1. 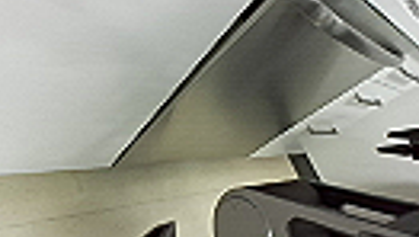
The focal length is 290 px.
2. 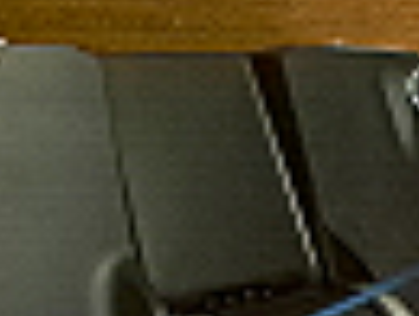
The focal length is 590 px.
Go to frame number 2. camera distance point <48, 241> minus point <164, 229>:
-7cm
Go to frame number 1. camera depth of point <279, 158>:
161cm
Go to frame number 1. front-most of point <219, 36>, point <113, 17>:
Point <113, 17>
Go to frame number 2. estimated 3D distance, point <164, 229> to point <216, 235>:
5cm
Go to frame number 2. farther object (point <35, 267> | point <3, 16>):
Point <3, 16>
